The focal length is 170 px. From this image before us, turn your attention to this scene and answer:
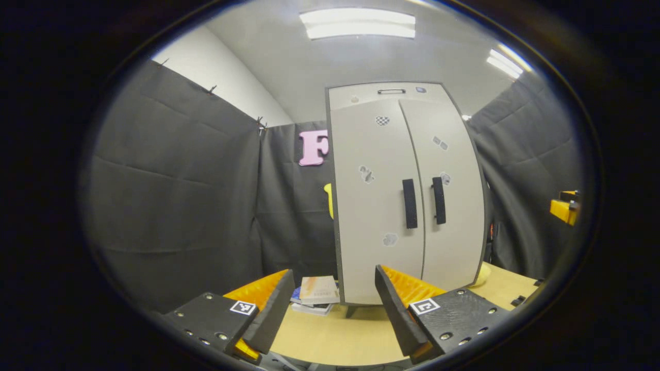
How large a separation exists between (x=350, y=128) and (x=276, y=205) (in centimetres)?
84.1

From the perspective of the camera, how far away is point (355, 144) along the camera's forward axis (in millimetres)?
495

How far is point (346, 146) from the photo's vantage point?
1.686ft

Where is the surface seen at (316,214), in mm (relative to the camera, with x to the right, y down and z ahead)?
(-94, 199, 1106)

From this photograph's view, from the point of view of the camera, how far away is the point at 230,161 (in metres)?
0.967

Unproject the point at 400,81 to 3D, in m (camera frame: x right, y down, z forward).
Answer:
(0.311, -0.533, 0.532)

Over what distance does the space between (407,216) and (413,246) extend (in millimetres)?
95

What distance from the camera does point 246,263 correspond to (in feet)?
2.793

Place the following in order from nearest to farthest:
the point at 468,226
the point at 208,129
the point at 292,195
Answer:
the point at 468,226, the point at 208,129, the point at 292,195

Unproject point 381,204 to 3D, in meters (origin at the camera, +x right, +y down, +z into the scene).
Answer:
(0.137, 0.049, 0.426)

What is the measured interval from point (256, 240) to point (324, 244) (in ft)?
1.543

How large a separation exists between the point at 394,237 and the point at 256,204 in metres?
1.020

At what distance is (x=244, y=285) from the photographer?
749 millimetres

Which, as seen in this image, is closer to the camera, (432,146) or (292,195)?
(432,146)

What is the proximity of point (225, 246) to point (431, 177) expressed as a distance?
1.029 m

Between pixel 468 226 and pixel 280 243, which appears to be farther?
pixel 280 243

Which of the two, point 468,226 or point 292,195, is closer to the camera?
point 468,226

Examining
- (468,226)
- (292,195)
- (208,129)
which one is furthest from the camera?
(292,195)

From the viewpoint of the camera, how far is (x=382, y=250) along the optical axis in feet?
1.322

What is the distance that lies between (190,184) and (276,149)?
793 mm

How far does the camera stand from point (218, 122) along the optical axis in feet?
2.864

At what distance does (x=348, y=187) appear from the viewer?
49.5 cm

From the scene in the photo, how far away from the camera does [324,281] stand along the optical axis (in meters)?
0.740
